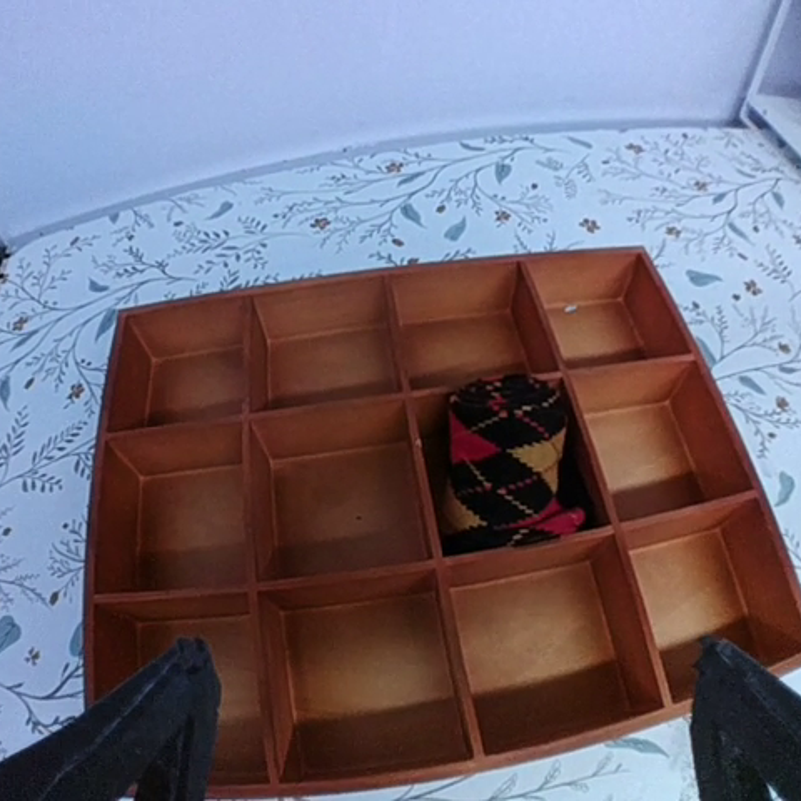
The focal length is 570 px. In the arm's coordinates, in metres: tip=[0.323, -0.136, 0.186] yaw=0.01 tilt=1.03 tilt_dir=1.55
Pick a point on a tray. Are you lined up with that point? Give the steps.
Tray: pixel (324, 503)
Where the gripper would land if lowered straight down: (430, 709)
Gap right in the image ≈ -0.059 m
Gap up in the image ≈ 0.107 m
Image right, in the arm's axes = (cos(yaw), sin(yaw)) = (cos(0.01), sin(0.01)) = (1.000, 0.010)
Image up, in the arm's axes = (-sin(yaw), cos(yaw)) = (-0.010, 1.000)
Move = gap right × image right + gap up × image up = -0.059 × (1.000, 0.010) + 0.107 × (-0.010, 1.000) = (-0.060, 0.106) m
Target = tip + move = (0.323, -0.136) + (-0.060, 0.106) = (0.263, -0.030) m
Distance to move = √((-0.060)² + 0.106²) = 0.122 m
Lined up (within 0.02 m)? 0.122 ≥ 0.02, so no
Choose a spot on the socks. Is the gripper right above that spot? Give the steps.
Socks: pixel (506, 459)
Where the gripper would land if lowered straight down: (430, 709)
Gap right in the image ≈ 0.030 m
Gap up in the image ≈ 0.105 m
Image right, in the arm's axes = (cos(yaw), sin(yaw)) = (cos(0.01), sin(0.01)) = (1.000, 0.010)
Image up, in the arm's axes = (-sin(yaw), cos(yaw)) = (-0.010, 1.000)
Move = gap right × image right + gap up × image up = 0.030 × (1.000, 0.010) + 0.105 × (-0.010, 1.000) = (0.029, 0.105) m
Target = tip + move = (0.323, -0.136) + (0.029, 0.105) = (0.352, -0.031) m
Distance to move = √(0.029² + 0.105²) = 0.109 m
Lined up (within 0.02 m)? 0.109 ≥ 0.02, so no
